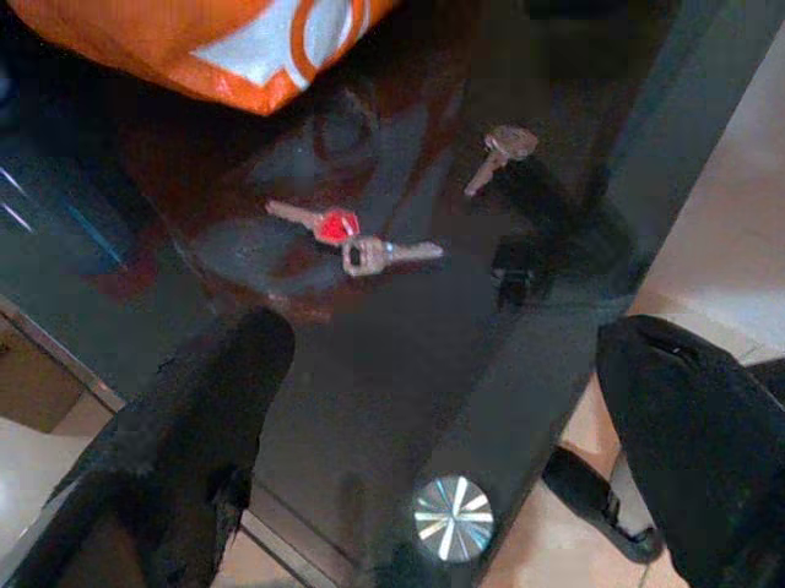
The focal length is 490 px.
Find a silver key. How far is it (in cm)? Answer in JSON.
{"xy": [366, 254], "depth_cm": 23.2}
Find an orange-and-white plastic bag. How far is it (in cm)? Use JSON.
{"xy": [243, 54], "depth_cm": 25.8}
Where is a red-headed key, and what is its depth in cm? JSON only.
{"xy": [334, 226], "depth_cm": 23.9}
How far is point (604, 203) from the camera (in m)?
0.248
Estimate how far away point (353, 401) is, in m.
0.206
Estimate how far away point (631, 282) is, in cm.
23.2
